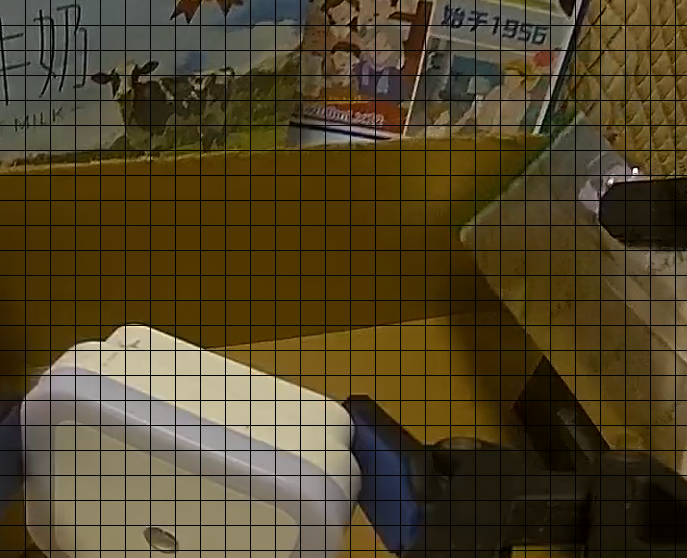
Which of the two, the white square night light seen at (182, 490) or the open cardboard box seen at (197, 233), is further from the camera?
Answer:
open cardboard box
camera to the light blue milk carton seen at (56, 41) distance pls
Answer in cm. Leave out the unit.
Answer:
32.9
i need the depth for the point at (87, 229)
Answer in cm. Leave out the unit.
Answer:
29.6
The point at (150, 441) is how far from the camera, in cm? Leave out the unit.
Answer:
11.4
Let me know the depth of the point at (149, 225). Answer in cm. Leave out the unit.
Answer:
30.7
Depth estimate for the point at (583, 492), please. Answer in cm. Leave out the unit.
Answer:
9.5
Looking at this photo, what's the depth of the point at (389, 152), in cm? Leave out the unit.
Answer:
32.3
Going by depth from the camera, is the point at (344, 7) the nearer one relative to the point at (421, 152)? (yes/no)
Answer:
no
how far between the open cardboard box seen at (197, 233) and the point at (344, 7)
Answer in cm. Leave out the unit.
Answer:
22.9
